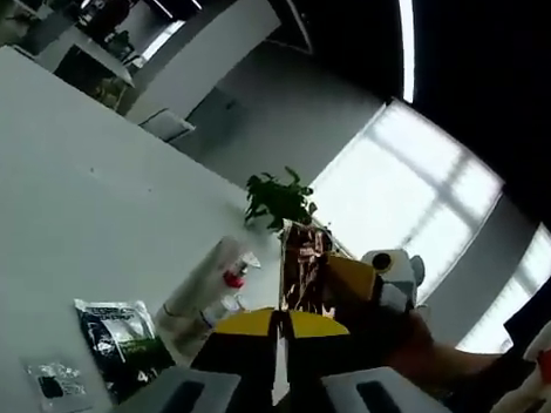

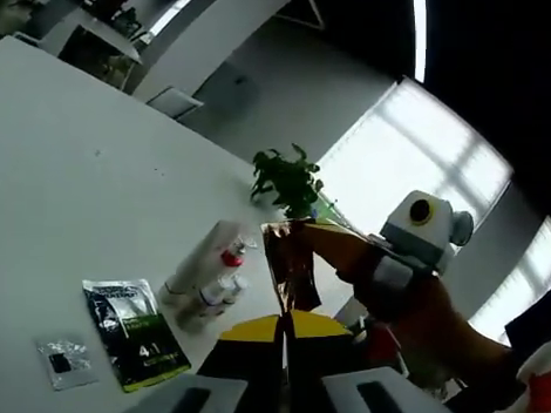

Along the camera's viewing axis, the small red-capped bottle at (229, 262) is 0.372 m out.
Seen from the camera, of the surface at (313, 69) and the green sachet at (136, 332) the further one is the surface at (313, 69).
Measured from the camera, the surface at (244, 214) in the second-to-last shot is 1.306 m away.
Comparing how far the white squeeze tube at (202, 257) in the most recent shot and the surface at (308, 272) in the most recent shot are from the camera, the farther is the white squeeze tube at (202, 257) in the most recent shot.
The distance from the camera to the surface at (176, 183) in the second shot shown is 0.706 m.
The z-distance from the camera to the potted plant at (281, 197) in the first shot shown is 1.114 m.
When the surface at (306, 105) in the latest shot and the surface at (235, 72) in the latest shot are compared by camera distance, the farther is the surface at (235, 72) in the latest shot.
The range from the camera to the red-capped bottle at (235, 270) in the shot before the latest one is 0.353 m.
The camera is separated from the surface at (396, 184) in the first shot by 2.460 m.
